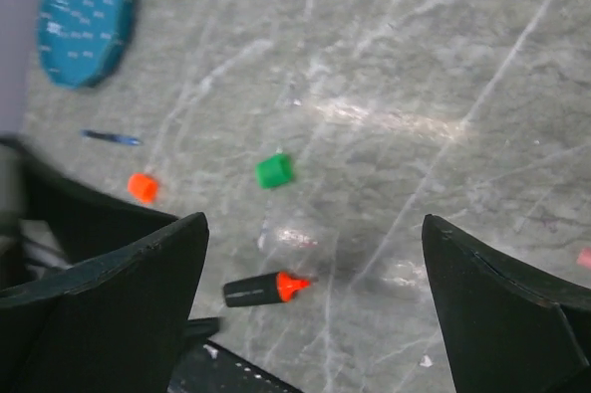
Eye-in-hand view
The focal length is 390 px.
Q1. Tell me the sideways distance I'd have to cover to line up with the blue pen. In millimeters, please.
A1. Lining my fingers up with the blue pen takes a sideways move of 273 millimetres left.

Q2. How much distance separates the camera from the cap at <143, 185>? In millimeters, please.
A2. The cap at <143, 185> appears at a camera distance of 451 millimetres.

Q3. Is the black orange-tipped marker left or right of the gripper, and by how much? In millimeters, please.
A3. Measured sideways from the fingers, the position of the black orange-tipped marker is 42 millimetres left.

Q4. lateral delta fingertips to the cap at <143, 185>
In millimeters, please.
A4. In the left-right direction, the cap at <143, 185> is displaced from the claw by 208 millimetres left.

